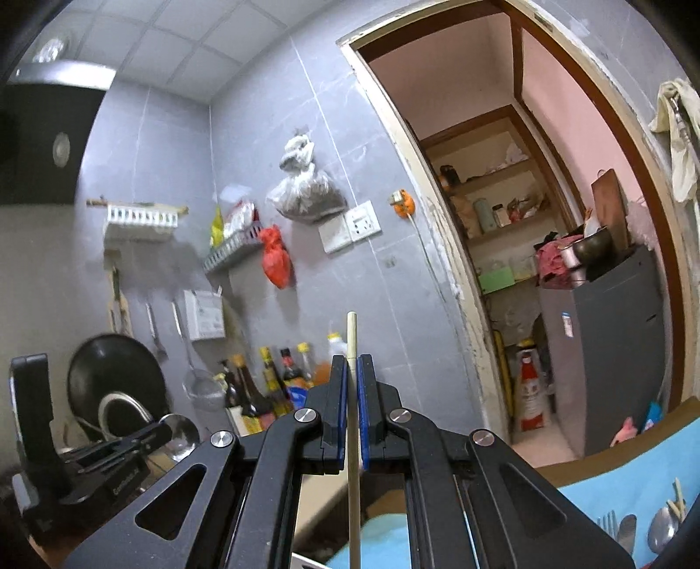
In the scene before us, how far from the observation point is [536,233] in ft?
5.01

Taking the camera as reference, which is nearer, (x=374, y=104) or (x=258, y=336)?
(x=374, y=104)

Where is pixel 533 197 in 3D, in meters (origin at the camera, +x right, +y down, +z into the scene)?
(1.322, -0.679, 1.495)

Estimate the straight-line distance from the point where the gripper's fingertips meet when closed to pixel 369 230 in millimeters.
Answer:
588

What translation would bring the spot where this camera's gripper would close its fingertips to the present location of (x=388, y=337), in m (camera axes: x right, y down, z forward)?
(0.104, 0.078, 0.550)

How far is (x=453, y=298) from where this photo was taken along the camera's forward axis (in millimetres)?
599

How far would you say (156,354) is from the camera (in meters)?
0.64

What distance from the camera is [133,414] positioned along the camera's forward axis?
452 mm

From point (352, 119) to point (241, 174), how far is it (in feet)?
1.64

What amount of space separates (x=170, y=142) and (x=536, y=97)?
1998 millimetres

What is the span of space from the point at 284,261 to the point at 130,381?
569mm

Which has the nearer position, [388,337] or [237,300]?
[388,337]

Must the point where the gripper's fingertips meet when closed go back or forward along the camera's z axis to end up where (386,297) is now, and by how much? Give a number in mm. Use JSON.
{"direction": "forward", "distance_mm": 548}

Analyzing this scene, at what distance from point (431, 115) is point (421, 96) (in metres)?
0.18

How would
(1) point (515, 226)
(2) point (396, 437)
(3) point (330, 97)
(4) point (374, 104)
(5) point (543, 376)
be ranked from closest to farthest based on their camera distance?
(2) point (396, 437) < (4) point (374, 104) < (3) point (330, 97) < (5) point (543, 376) < (1) point (515, 226)

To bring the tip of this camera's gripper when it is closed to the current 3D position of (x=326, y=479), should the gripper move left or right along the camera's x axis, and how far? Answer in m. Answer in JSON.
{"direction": "left", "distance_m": 0.041}

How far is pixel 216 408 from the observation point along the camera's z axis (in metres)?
0.72

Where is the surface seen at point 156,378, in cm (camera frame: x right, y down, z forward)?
(-53.5, 24.2, 58.8)

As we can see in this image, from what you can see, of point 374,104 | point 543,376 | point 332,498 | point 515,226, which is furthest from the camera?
point 515,226

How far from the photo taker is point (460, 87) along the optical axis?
1477 mm

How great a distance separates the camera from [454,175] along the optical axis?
1.73 metres

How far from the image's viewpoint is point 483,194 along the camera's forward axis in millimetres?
1716

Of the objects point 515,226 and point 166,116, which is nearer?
point 166,116

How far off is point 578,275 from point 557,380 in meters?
0.56

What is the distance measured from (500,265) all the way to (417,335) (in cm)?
141.8

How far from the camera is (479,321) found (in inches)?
22.82

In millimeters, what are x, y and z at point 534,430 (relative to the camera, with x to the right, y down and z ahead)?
(1117, 824, 1155)
